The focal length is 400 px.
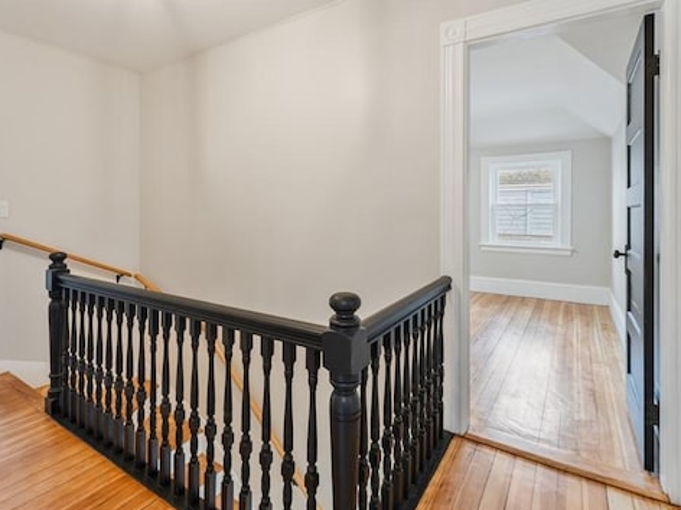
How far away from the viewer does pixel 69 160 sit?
298 centimetres

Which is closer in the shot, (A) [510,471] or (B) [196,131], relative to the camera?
(A) [510,471]

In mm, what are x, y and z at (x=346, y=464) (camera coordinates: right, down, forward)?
(13, 600, 1194)

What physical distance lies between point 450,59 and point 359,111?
21.4 inches

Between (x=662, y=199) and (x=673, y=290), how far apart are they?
0.35 meters

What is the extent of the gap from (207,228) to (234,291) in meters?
0.55

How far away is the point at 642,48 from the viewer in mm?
1802

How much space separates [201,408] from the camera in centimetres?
324

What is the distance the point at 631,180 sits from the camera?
7.31 feet

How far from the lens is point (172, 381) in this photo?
3428 mm

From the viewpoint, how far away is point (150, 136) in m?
3.35

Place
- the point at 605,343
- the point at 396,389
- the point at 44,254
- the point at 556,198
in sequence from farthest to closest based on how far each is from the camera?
1. the point at 556,198
2. the point at 605,343
3. the point at 44,254
4. the point at 396,389

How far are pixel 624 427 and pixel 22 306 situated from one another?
12.6ft

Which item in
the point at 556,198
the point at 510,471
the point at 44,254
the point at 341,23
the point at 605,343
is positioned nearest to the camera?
the point at 510,471

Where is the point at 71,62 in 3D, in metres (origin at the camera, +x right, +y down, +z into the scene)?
(-2.08, -1.49, 2.92)

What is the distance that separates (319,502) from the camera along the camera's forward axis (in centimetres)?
269

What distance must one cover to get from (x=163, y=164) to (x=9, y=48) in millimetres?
1250

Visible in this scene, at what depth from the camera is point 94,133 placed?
312 cm

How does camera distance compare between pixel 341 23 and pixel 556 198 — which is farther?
pixel 556 198

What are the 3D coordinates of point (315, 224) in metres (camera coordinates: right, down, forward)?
(-0.17, -0.20, 2.51)

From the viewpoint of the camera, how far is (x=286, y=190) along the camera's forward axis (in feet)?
8.55

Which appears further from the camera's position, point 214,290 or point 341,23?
point 214,290

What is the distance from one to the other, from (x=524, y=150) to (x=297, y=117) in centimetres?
456
